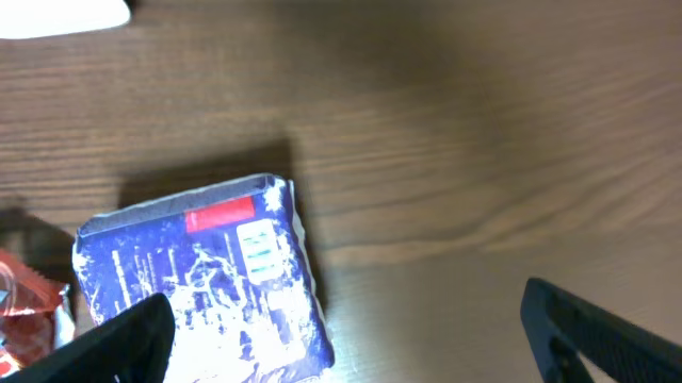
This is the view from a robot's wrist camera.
**Question:** Distance to the surface at (676, 112) exceeds distance to the surface at (229, 197) by how much (cm)? A rough figure will do. Answer in a sentence.
**Answer:** That's about 10 cm.

**Question:** Distance to the surface at (400, 305) exceeds distance to the surface at (564, 359) by how much (cm)? A rough figure will do. Answer in a sentence.
**Answer:** That's about 19 cm.

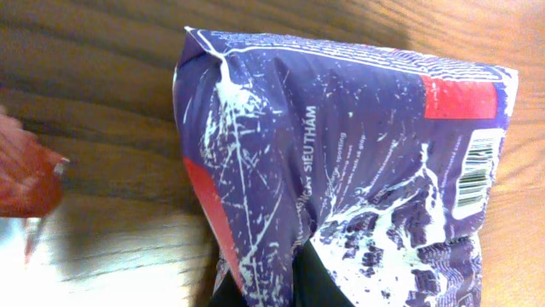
**Question:** Distance to the surface at (527, 215) exceeds distance to the surface at (485, 251) by how much (cm)? A rough figure will do. Answer in a sentence.
**Answer:** That's about 4 cm.

**Question:** Distance to the surface at (144, 118) exceeds distance to the surface at (290, 258) by how much (cm)? A rough figure will do. Answer in a sentence.
**Answer:** That's about 3 cm.

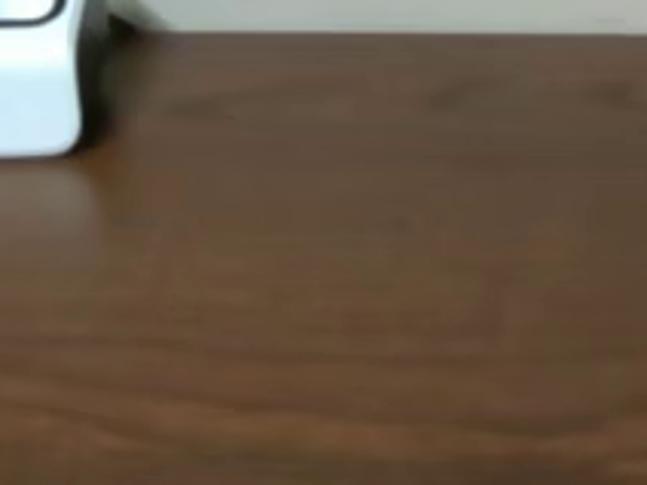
**Question:** Distance to the surface at (505, 74) exceeds distance to the surface at (425, 276) by how much (cm)? A rough figure will do. Answer in a sentence.
**Answer:** That's about 15 cm.

